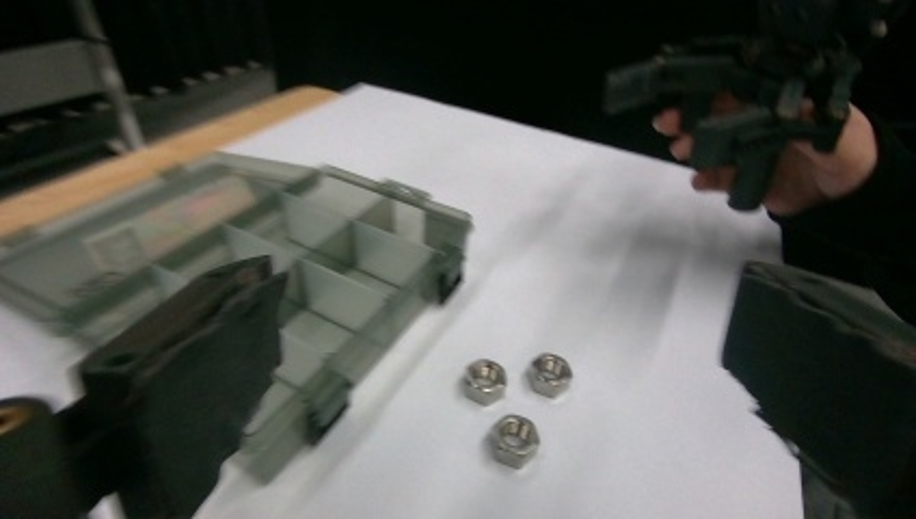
need width of the steel nut at (547, 370)
Give it in mm. Leave out the unit.
Answer:
22
